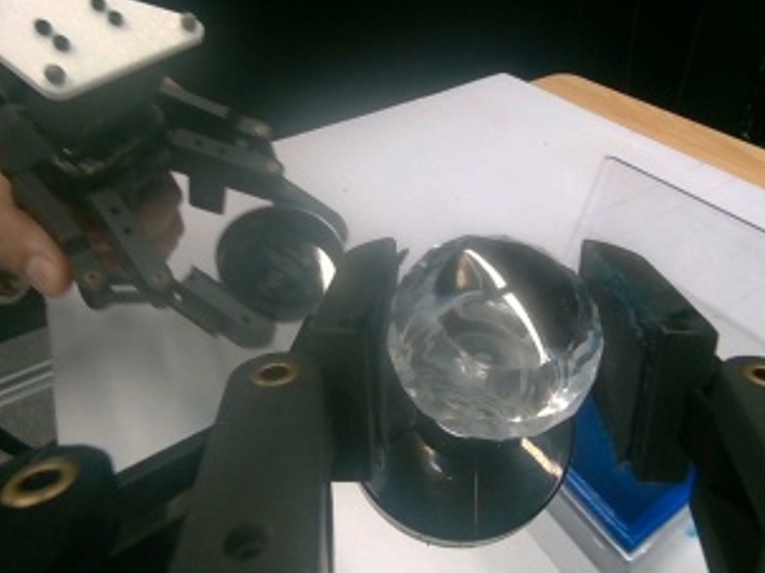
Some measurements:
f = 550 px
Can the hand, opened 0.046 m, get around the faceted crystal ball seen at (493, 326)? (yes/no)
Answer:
Yes
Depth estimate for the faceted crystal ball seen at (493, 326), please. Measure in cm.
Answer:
8.8 cm
